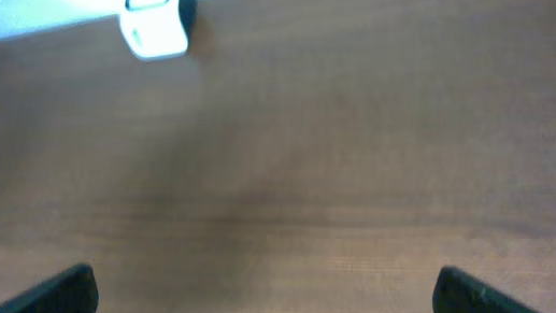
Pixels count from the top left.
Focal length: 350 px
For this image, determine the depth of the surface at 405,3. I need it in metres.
approx. 0.447m

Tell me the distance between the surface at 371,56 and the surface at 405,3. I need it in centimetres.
approx. 10.1cm

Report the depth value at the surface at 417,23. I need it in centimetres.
approx. 42.2cm

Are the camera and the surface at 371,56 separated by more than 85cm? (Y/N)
N

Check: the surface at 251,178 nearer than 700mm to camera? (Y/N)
Y

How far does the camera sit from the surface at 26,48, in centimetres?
approx. 62.0cm

